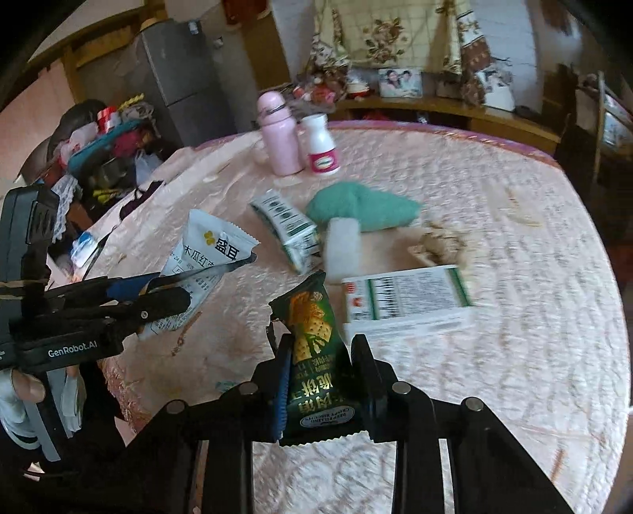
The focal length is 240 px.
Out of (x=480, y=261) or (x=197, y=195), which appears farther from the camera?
(x=197, y=195)

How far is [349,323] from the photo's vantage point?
175 mm

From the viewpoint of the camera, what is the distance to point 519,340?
0.504 ft

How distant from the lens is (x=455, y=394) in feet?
0.476

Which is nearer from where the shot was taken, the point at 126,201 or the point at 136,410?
the point at 136,410

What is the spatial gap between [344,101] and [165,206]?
47.70 inches

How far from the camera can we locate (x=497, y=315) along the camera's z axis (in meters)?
0.175

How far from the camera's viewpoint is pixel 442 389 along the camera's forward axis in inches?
5.95

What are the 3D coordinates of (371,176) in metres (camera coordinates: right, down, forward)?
(0.087, -0.170, 0.369)

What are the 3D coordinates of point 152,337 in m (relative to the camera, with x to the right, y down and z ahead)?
(-0.202, 0.070, 0.240)

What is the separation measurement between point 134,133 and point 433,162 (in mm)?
1692

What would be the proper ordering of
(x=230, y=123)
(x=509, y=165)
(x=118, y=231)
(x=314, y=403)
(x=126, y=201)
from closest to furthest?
(x=314, y=403) < (x=509, y=165) < (x=118, y=231) < (x=126, y=201) < (x=230, y=123)

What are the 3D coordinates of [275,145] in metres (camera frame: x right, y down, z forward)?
(-0.079, -0.245, 0.390)

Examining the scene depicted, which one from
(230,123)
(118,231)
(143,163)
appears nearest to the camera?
(118,231)

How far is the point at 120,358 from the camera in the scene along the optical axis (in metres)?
0.227

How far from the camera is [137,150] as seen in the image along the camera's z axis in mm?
1103

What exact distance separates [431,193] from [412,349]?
238 millimetres

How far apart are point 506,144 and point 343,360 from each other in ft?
2.223

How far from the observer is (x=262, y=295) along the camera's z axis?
0.248m

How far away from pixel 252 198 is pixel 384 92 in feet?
4.346

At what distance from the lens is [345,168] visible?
40.5cm

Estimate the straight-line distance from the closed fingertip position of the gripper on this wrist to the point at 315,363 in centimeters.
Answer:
3.1

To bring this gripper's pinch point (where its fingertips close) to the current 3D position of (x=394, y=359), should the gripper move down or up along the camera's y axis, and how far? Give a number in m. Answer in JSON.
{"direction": "down", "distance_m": 0.025}

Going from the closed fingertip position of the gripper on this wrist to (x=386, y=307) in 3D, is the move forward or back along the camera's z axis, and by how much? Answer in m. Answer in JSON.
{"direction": "forward", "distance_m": 0.047}

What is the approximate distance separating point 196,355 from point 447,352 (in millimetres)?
229

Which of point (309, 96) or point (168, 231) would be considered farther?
point (309, 96)

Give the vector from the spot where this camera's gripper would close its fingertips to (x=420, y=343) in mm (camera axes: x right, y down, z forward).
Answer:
(81, 14, 50)
